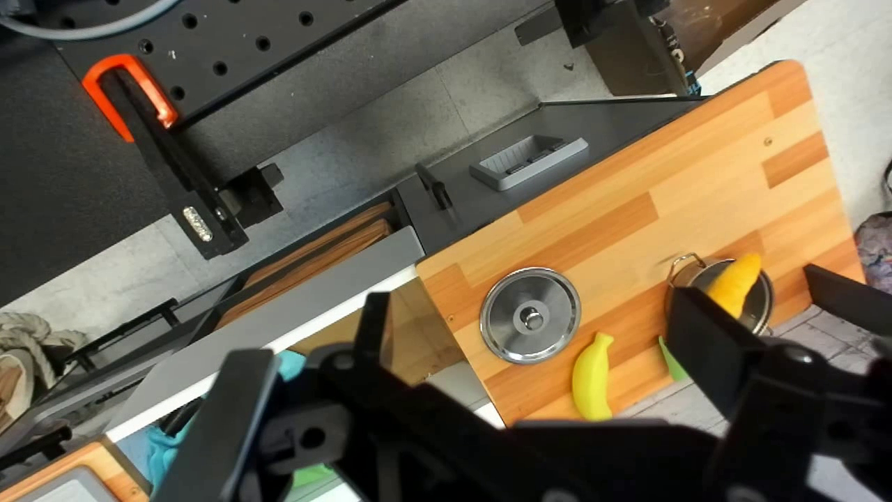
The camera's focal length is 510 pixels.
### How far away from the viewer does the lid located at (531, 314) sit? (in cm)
46.2

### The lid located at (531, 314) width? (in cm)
9.3

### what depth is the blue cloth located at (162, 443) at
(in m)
0.520

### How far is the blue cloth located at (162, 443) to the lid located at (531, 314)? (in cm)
39.5

